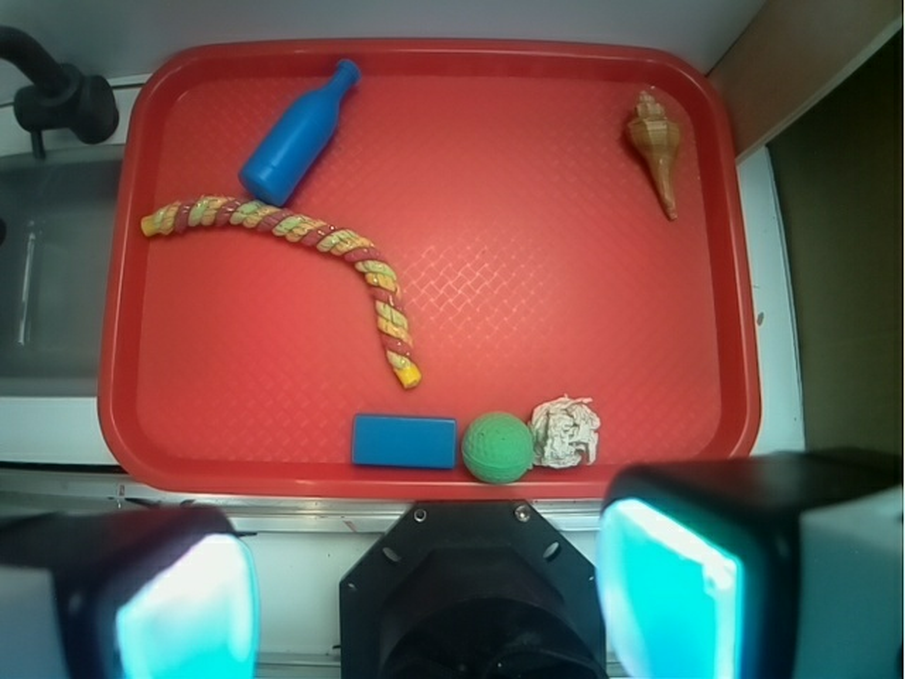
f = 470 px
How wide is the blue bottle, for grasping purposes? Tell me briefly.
Close to 4 cm.
